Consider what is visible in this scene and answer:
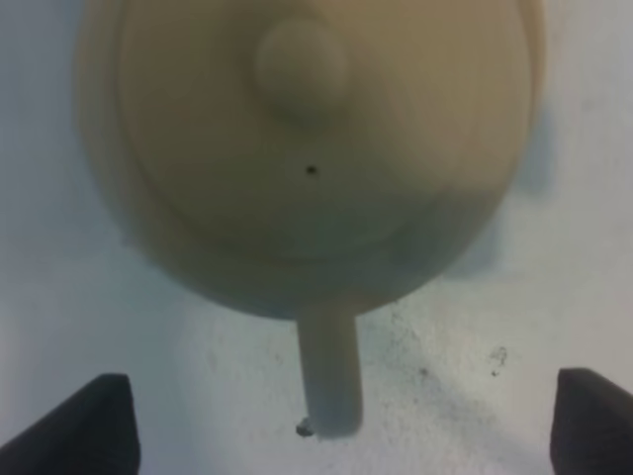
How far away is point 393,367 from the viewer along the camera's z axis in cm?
18.1

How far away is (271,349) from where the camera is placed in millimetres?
179

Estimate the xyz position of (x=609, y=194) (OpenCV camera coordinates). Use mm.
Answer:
(82, -11, 169)

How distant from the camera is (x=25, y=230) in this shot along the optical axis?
17.1cm

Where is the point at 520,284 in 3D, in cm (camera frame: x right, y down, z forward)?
(5.9, 1.4, 17.5)

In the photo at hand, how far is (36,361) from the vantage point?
7.12 inches

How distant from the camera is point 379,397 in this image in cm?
18.3

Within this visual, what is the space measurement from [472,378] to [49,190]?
134mm

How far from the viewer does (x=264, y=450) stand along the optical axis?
0.611ft

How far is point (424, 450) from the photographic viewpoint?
187 millimetres

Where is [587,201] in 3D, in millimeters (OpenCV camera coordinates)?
(76, -9, 170)

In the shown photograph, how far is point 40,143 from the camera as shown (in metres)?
0.166

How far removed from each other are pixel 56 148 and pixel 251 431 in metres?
0.100

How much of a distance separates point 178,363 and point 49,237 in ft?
0.169

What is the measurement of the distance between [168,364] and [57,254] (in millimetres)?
45

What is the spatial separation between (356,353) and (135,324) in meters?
0.066

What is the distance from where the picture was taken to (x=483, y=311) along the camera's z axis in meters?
0.177

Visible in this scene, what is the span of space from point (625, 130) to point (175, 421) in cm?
15.4
